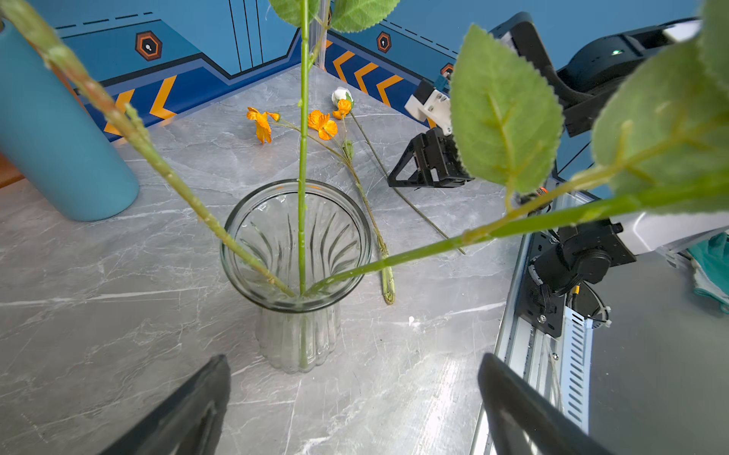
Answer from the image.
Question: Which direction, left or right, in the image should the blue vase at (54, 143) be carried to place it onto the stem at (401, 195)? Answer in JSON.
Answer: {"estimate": "right"}

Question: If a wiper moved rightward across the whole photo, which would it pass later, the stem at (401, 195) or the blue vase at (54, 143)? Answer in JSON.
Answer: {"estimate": "the stem"}

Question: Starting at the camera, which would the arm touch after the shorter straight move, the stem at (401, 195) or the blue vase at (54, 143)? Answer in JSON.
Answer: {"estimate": "the blue vase"}

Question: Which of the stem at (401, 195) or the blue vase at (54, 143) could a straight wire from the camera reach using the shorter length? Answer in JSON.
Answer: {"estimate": "the blue vase"}

